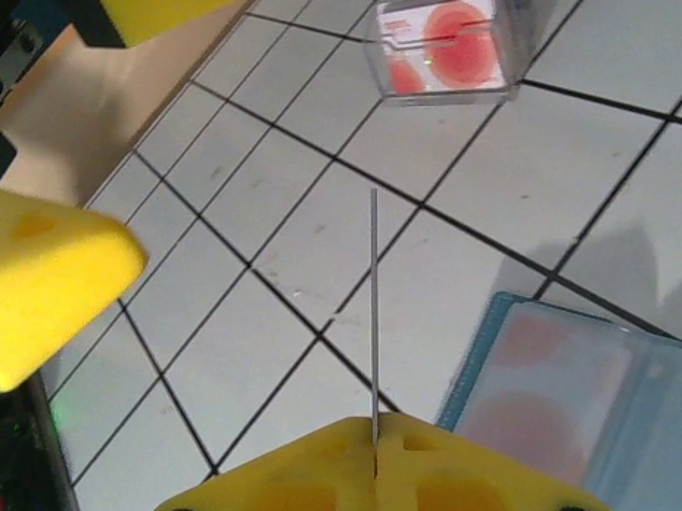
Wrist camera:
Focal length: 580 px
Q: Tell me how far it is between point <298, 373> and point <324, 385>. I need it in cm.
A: 2.3 cm
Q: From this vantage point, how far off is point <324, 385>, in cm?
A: 33.1 cm
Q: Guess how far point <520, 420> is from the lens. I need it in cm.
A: 24.8 cm
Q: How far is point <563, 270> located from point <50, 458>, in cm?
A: 39.0 cm
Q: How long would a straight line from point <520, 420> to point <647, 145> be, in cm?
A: 15.1 cm
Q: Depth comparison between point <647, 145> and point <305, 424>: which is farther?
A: Point <305, 424>
